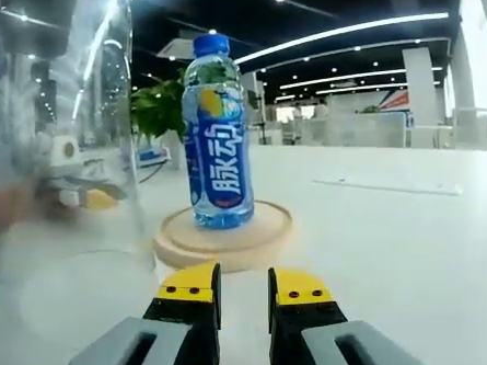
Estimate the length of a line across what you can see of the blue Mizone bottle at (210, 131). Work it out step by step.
Real span ≈ 6.1 cm
Opposite edges: (186, 134), (246, 129)
Span in pixels = √((246 - 186)² + (134 - 129)²) = 60 px
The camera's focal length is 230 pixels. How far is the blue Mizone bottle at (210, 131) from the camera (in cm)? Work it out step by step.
Depth = focal length × real span / span in pixels = 230 × 6.1 / 60 = 23.4 cm
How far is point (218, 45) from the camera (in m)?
0.23
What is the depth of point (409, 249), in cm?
16.2
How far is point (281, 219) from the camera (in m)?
0.25
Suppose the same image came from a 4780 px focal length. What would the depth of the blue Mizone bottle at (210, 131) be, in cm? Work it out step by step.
Depth = focal length × real span / span in pixels = 4780 × 6.1 / 60 = 486.0 cm
